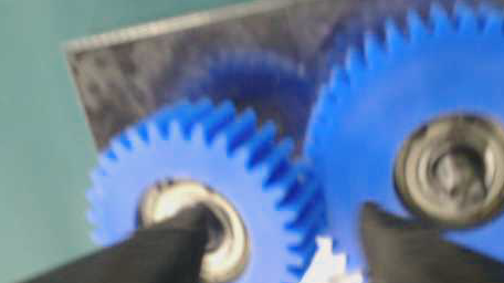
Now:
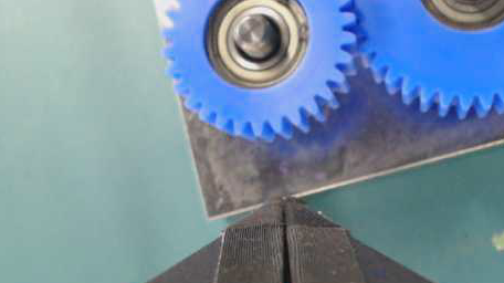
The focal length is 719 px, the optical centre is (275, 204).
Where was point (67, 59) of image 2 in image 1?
out of view
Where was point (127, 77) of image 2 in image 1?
[39, 126]
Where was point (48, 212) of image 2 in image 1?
out of view
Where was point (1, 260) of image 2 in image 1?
out of view
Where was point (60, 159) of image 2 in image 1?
out of view
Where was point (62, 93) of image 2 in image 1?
out of view
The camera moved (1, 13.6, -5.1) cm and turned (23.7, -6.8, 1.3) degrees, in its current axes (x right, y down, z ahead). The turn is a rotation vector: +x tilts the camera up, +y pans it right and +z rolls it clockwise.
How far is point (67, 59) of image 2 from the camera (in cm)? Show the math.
Same point in image 1: out of view, so can't triangulate
Depth by eye ≈ 31.4 cm
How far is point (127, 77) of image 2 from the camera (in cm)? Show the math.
Same point in image 1: (39, 126)
Lens distortion: small
Corrected for the turn = (39, 126) rotated by (-23.7, 6.8, -1.3) degrees = (125, 433)
Disparity in y = 433 - 77 = 356 px
Pixels from centre = 433 - 204 = 229 px
Depth = (focal length × move down - pixels from centre × move ahead) / disparity = (719 × 13.6 - 229 × (-5.1)) / 356 = (9778.4 - (-1167.9)) / 356 = 10946.3 / 356 = 30.7 cm
